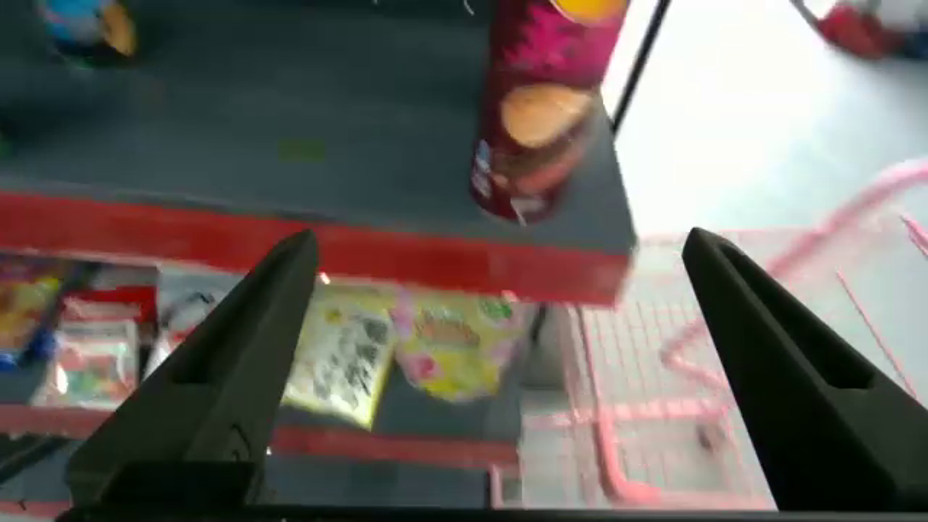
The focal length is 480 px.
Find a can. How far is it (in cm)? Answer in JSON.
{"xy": [553, 35], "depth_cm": 21.3}
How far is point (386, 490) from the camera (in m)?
0.94
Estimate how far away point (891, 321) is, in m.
1.50
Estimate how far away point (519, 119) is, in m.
0.25
